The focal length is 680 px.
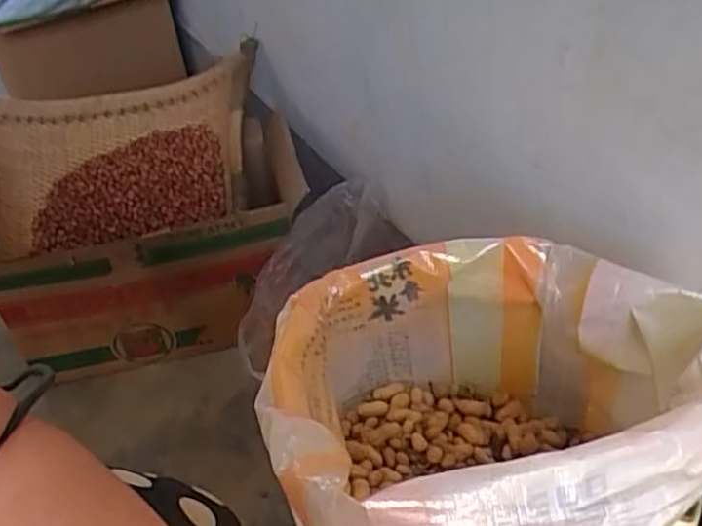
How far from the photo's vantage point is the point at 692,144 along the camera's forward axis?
509 mm

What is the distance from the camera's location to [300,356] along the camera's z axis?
506 mm

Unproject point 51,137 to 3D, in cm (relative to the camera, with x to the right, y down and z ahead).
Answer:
(-53.6, -22.4, 119.8)

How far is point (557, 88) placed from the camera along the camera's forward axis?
69.5 centimetres

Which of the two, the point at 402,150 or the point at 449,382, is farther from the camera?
the point at 402,150

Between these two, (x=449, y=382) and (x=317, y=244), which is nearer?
(x=449, y=382)

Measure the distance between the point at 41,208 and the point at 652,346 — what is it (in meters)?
0.950

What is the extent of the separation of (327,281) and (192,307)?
1.771 ft

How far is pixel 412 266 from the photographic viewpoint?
21.11 inches

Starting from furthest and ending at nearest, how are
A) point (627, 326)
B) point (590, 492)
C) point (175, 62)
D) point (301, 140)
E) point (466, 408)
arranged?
point (175, 62), point (301, 140), point (466, 408), point (627, 326), point (590, 492)

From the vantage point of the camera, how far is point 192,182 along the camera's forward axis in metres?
1.106

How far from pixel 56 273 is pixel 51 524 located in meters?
0.718

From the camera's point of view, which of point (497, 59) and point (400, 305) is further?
point (497, 59)

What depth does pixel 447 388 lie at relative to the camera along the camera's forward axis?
67.4 cm

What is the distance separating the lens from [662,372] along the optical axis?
1.734 ft

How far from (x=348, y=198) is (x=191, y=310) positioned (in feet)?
0.965

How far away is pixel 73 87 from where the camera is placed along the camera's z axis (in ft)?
4.970

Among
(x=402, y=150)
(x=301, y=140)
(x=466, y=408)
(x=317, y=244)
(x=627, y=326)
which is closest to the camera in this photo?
(x=627, y=326)

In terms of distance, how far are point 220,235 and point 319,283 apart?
1.370 feet

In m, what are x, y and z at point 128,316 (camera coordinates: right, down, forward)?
(-0.334, 0.080, 1.011)

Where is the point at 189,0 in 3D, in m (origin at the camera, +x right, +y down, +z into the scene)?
(-0.369, -0.600, 1.545)

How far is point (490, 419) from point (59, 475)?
0.463 meters

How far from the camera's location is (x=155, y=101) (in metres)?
1.263
